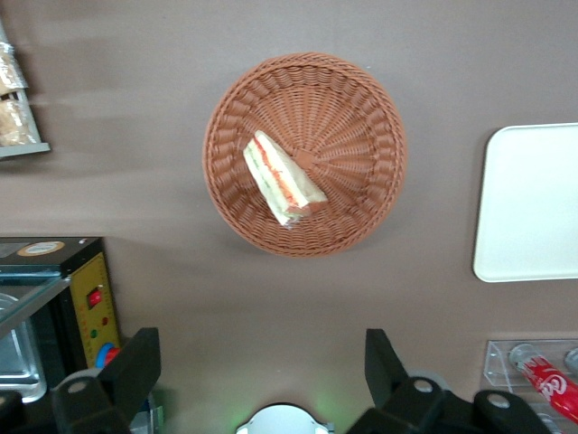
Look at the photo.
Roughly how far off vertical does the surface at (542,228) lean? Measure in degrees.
90°
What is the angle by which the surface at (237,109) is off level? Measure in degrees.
59°
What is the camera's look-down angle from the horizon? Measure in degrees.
73°
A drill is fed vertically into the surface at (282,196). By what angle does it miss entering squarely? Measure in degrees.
43°
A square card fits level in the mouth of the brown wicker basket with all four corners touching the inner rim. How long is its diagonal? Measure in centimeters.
27.5 centimeters
